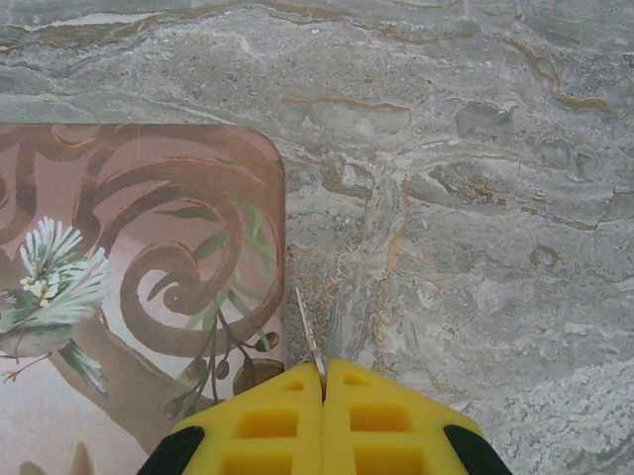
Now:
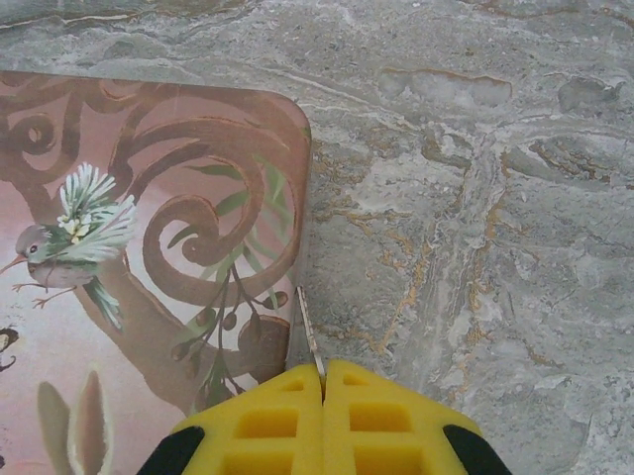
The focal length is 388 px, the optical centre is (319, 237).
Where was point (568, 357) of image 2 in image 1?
[469, 383]
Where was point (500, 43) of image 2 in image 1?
[399, 69]
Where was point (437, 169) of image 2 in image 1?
[338, 201]
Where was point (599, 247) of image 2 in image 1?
[497, 271]
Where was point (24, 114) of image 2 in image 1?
out of view
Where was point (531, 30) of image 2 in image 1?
[428, 55]
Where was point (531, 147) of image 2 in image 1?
[431, 174]
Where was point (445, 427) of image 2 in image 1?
on the gripper
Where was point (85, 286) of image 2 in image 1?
moved
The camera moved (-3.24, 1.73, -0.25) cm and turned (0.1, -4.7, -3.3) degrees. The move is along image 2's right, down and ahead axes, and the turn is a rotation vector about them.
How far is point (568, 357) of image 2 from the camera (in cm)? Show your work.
Match in image 1: (469, 383)
Lens distortion: small
Without the rotation = (469, 383) rotated by (-0.1, 4.7, 3.3) degrees = (498, 399)
Disparity in x = 498 − 568 = -70 px
Pixels from centre = 498 − 319 = 179 px
Depth = (focal length × move right − pixels from centre × move ahead) ÷ disparity = (388 × (-3.24) − 179 × (-0.25)) ÷ (-70) = (-1257.12 − (-44.75)) ÷ (-70) = -1212.37 ÷ (-70) = 17.3 cm
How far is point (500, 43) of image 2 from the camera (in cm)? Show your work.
Match in image 1: (399, 69)
Lens distortion: small
Without the rotation = (399, 69) rotated by (-0.1, 4.7, 3.3) degrees = (443, 72)
Disparity in x = 443 − 500 = -57 px
Pixels from centre = 443 − 319 = 124 px
Depth = (focal length × move right − pixels from centre × move ahead) ÷ disparity = (388 × (-3.24) − 124 × (-0.25)) ÷ (-57) = (-1257.12 − (-31)) ÷ (-57) = -1226.12 ÷ (-57) = 21.5 cm
